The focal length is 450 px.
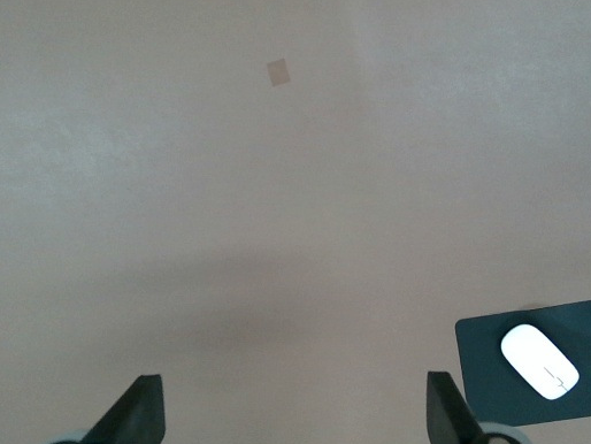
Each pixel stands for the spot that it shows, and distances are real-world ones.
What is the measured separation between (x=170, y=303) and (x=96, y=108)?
0.278 metres

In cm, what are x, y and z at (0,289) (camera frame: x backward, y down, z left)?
(-65.6, 9.5, 41.5)

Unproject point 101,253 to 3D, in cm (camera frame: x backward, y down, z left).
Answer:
(-62.8, 4.3, 26.5)

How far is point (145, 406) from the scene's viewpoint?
140 millimetres

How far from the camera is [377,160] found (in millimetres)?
562

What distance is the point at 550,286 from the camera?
21.90 inches

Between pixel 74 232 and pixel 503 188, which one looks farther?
pixel 74 232

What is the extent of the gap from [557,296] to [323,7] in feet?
1.554

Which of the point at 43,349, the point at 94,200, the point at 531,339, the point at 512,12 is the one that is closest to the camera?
the point at 512,12

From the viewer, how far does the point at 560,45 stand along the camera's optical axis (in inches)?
20.18

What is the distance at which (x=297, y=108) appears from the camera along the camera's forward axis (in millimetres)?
565

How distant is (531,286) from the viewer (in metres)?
0.559

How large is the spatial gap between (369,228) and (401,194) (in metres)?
0.060

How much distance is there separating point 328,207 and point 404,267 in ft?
0.415

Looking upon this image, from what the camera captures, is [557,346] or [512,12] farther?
[557,346]

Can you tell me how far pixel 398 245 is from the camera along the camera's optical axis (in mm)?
574

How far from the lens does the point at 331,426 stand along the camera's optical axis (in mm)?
624

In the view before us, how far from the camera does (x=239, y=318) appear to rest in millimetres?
616

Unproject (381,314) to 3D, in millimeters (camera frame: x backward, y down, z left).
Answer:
(-590, 123, -115)

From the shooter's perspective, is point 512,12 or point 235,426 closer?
point 512,12

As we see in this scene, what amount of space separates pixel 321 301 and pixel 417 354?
148 mm

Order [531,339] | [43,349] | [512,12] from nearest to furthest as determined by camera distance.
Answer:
1. [512,12]
2. [531,339]
3. [43,349]

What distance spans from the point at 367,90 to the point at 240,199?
0.704ft
